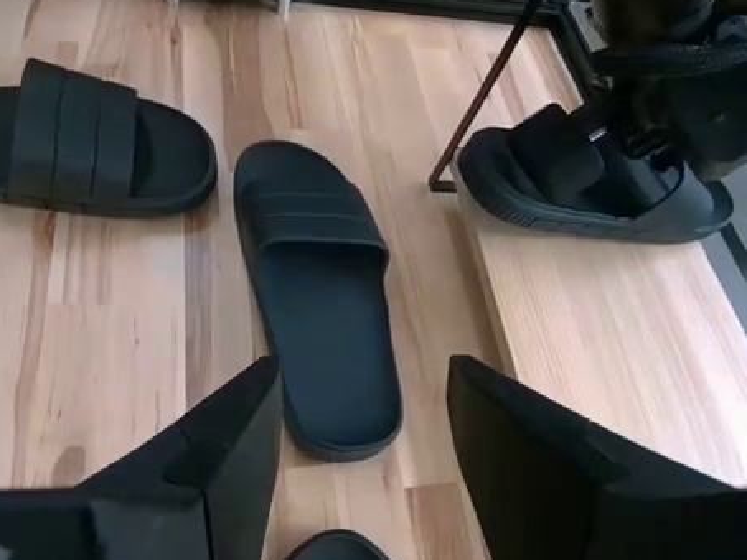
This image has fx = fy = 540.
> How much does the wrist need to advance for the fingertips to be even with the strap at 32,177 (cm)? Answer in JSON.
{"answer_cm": 25.1}
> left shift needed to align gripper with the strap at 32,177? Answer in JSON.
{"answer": true}
